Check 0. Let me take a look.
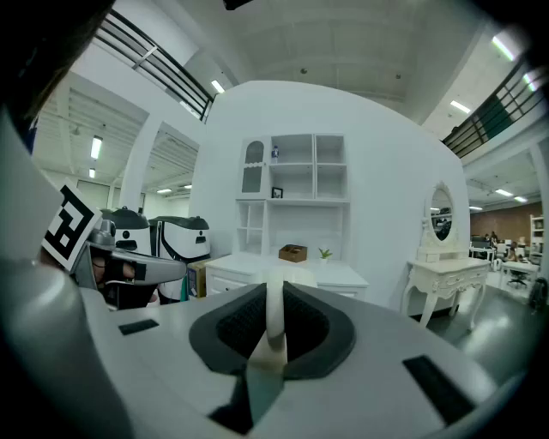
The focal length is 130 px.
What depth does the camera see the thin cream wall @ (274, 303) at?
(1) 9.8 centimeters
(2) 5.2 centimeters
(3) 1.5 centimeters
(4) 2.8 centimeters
(1)
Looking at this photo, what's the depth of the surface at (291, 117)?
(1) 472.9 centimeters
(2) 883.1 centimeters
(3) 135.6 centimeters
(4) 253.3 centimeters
(3)
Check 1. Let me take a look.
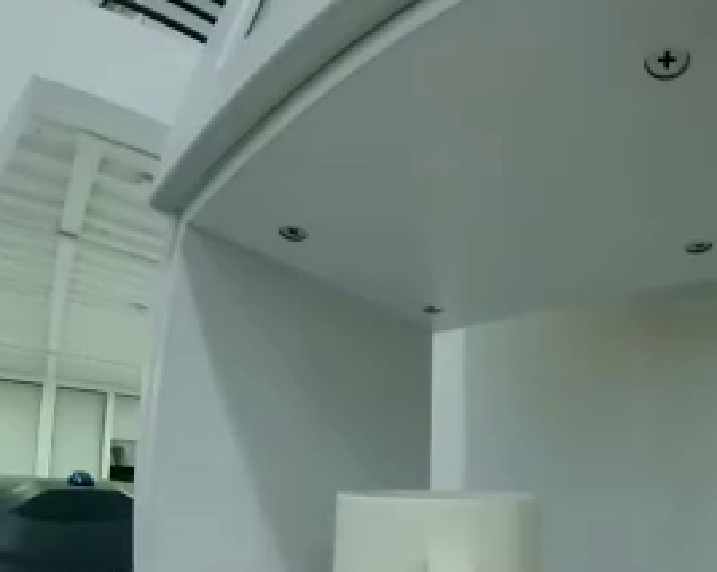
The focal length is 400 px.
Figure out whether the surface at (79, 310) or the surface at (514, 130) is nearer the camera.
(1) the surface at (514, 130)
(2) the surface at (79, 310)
(1)
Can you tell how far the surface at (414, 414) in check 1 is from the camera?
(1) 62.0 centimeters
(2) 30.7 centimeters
(2)
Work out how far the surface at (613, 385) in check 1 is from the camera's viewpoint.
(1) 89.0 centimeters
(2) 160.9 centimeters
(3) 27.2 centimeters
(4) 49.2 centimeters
(3)
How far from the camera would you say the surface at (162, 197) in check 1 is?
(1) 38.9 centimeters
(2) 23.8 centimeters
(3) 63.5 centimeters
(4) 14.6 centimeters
(2)
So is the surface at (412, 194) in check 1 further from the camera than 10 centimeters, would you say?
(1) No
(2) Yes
(2)
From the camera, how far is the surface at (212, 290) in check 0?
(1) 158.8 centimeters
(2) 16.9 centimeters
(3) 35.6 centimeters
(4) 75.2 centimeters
(4)
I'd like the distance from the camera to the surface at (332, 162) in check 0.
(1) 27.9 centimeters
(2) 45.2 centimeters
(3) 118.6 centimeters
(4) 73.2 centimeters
(3)
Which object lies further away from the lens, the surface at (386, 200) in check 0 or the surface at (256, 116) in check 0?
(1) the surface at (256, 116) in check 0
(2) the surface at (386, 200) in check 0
(1)
